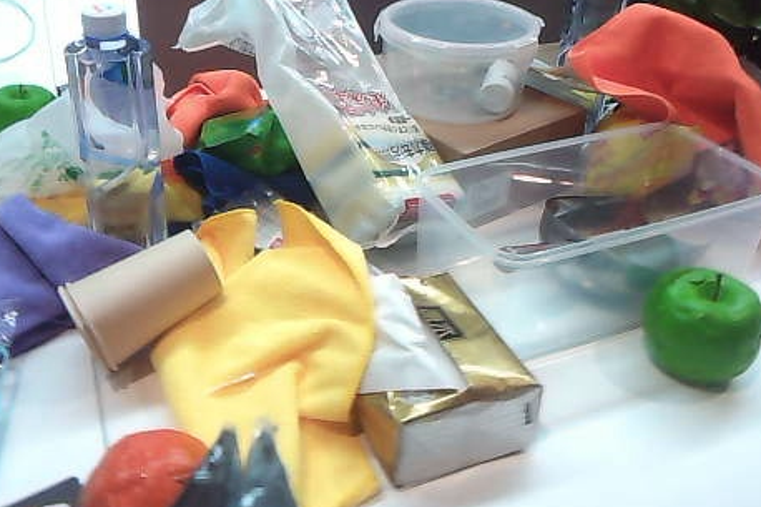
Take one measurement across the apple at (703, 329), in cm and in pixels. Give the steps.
True size ≈ 8.3 cm
Edge pixels: (703, 268), (703, 384)
Size in pixels = 384 - 268 = 116 px
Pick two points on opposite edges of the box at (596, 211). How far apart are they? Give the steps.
True size ≈ 17.9 cm
Edge pixels: (582, 137), (621, 331)
Size in pixels = sqrt((621 - 582)^2 + (331 - 137)^2) = 198 px
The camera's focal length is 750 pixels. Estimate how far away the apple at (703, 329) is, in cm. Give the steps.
Depth = focal length * true size / size in pixels = 750 * 8.3 / 116 = 53.7 cm
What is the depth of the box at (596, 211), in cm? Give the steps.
Depth = focal length * true size / size in pixels = 750 * 17.9 / 198 = 67.8 cm
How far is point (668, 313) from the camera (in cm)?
53.9
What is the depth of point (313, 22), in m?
0.723
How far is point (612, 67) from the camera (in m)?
0.723
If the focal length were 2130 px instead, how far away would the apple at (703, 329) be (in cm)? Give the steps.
Depth = focal length * true size / size in pixels = 2130 * 8.3 / 116 = 152.4 cm
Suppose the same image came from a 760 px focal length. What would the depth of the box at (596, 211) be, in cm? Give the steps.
Depth = focal length * true size / size in pixels = 760 * 17.9 / 198 = 68.7 cm
